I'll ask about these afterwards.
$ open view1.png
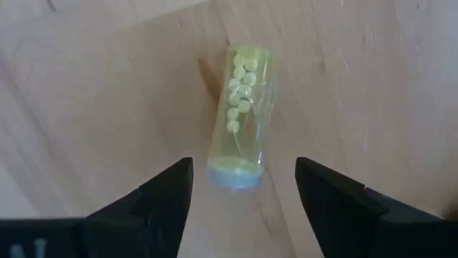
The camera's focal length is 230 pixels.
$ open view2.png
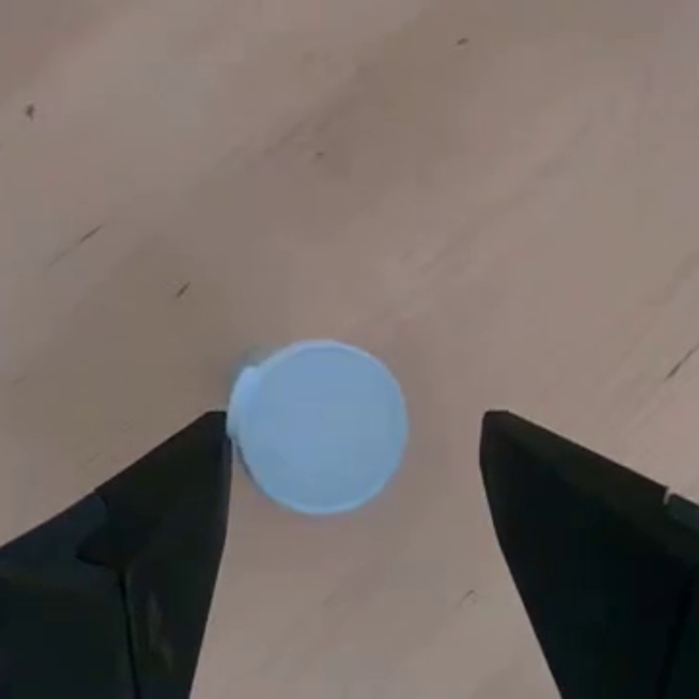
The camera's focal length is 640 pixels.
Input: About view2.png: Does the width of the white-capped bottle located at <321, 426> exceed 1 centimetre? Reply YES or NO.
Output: YES
